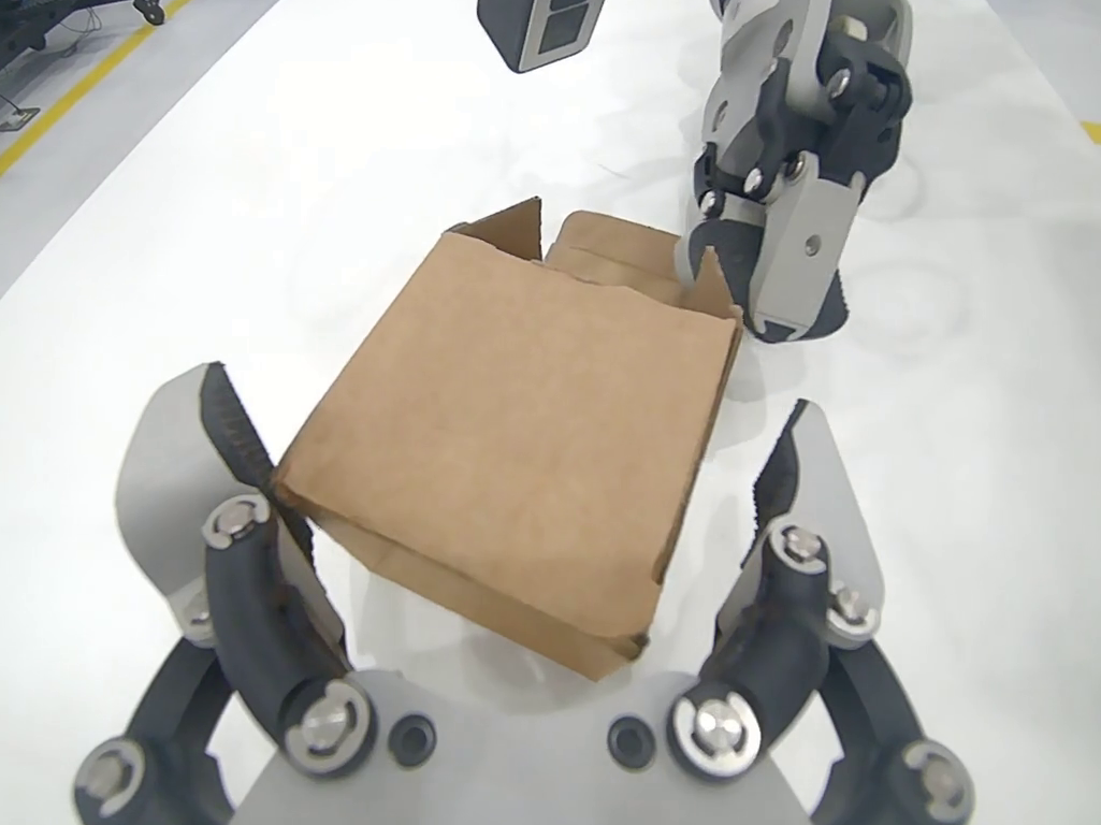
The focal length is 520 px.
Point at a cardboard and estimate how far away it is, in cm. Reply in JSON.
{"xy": [503, 451], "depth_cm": 9.8}
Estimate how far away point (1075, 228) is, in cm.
25.3
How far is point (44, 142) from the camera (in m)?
1.496
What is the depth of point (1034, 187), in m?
0.271
